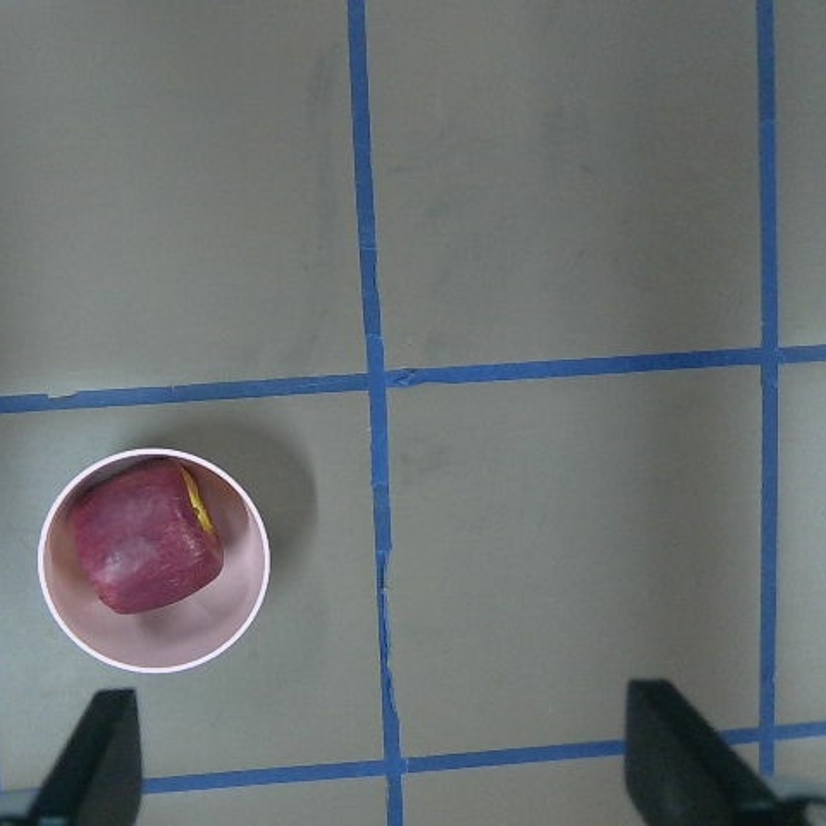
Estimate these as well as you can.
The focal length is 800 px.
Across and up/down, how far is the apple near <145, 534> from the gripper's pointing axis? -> You'd move 10.2 cm left and 2.8 cm down.
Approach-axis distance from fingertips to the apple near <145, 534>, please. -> Close to 24.3 cm.
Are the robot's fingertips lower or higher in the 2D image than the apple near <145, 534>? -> The robot's fingertips are lower in the 2D image.
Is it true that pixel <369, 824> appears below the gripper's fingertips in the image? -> Yes.
